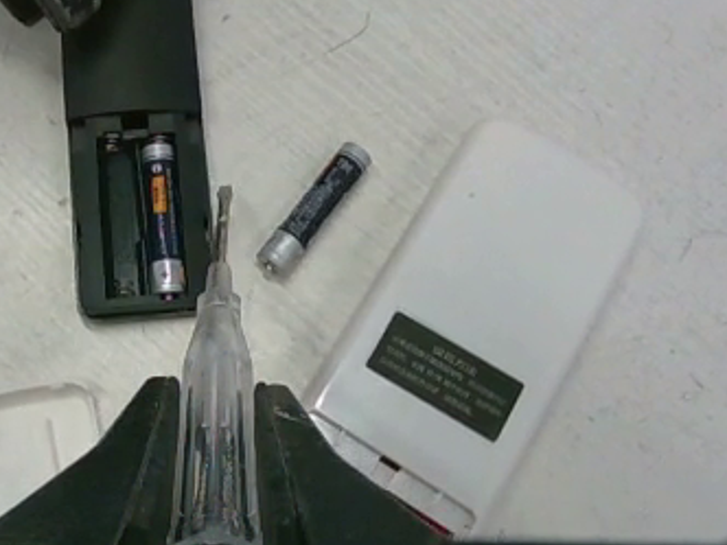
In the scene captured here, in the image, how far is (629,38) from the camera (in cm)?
27.8

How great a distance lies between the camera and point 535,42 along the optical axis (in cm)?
27.2

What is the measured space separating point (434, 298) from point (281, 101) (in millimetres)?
75

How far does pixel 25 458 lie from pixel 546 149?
0.160m

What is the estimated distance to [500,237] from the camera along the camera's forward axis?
0.232 meters

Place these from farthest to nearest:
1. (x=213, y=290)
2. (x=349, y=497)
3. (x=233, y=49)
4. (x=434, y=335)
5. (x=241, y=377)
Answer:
(x=233, y=49), (x=434, y=335), (x=213, y=290), (x=241, y=377), (x=349, y=497)

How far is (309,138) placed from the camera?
0.822ft

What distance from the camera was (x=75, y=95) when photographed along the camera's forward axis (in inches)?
9.00

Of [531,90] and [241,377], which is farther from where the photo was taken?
[531,90]

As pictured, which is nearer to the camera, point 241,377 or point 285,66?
point 241,377

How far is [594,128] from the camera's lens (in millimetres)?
267

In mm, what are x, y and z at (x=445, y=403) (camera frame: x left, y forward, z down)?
(-20, 218, 32)

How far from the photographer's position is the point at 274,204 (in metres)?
0.243

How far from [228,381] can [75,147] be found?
119mm

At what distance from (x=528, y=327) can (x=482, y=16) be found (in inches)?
4.02

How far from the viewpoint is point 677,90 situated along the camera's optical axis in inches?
10.84

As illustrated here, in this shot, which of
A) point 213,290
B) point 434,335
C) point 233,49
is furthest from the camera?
point 233,49

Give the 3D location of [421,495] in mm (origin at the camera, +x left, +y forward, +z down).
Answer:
(-14, 211, 54)

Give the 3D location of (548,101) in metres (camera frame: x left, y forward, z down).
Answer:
(-0.054, 0.267, -0.050)

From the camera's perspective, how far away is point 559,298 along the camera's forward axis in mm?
230

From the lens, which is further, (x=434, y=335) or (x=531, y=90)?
(x=531, y=90)

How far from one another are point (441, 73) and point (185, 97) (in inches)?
3.05

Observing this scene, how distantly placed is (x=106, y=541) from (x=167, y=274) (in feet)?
0.491
